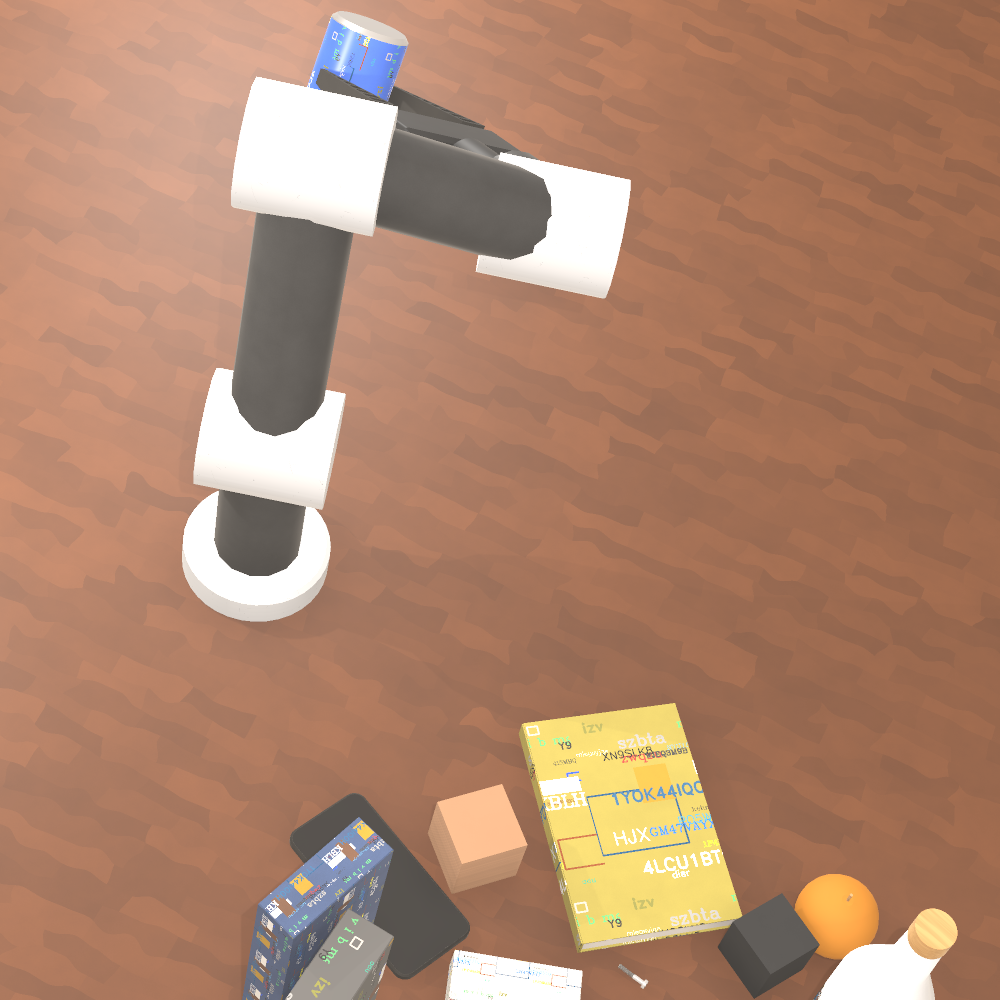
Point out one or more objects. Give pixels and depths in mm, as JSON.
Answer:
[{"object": "block", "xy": [768, 945], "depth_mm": 1700}, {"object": "book", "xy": [628, 827], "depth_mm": 1778}]

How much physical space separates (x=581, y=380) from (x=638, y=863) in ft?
1.71

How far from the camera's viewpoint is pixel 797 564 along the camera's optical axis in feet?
6.51

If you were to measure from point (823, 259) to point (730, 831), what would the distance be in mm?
685

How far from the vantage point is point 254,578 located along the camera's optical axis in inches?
72.40

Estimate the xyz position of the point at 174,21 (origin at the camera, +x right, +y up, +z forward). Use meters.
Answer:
(-0.347, 0.510, 2.264)

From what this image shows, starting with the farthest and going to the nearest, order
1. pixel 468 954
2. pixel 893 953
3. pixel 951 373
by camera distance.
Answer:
pixel 951 373
pixel 468 954
pixel 893 953

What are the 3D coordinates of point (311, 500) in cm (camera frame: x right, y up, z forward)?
(-15.3, 0.0, 172.0)

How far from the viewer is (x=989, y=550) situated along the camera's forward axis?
203.2 centimetres

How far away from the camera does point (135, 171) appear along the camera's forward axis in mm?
2133

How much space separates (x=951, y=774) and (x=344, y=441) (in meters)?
0.63

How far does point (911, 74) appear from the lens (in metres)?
2.41

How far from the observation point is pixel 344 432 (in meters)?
1.99

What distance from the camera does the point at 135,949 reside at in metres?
1.67

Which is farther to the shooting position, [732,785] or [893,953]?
[732,785]

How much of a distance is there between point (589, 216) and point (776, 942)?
0.60 meters

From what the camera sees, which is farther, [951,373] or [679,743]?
[951,373]

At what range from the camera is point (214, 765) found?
1.77 metres
